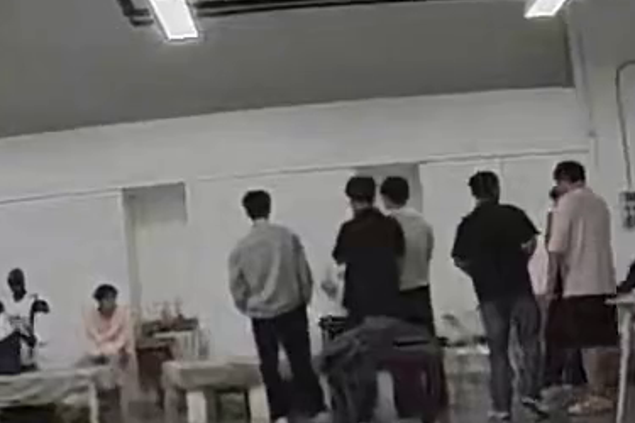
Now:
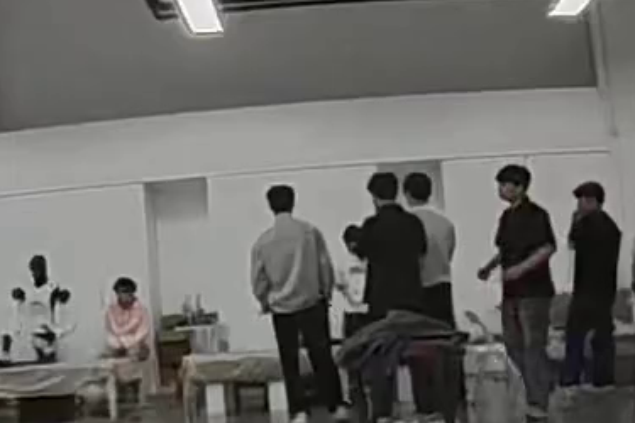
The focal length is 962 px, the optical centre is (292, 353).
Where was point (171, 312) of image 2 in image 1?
[151, 318]
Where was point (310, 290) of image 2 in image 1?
[289, 294]
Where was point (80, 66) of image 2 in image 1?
[56, 73]
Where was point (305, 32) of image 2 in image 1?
[281, 37]
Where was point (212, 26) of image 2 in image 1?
[188, 31]
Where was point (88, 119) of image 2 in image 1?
[65, 127]
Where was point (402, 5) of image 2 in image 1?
[377, 9]
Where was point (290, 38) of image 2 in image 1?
[265, 42]
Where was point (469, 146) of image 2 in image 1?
[447, 148]
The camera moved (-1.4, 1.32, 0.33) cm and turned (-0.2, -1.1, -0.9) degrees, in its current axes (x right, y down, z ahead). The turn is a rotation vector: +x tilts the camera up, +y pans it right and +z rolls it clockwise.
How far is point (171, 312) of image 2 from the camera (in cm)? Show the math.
In image 1: (151, 318)
Lens distortion: small
With the camera's turn undone = (151, 318) rotated by (0.2, 1.1, 0.9) degrees = (170, 313)
Disparity in x = 170 - 171 = -1 px, too small to triangulate
Estimated depth: about 773.8 cm
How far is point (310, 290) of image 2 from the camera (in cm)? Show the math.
In image 1: (289, 294)
Lens distortion: small
With the camera's turn undone = (289, 294) rotated by (0.2, 1.1, 0.9) degrees = (308, 291)
Disparity in x = 308 - 310 = -2 px, too small to triangulate
Estimated depth: about 654.8 cm
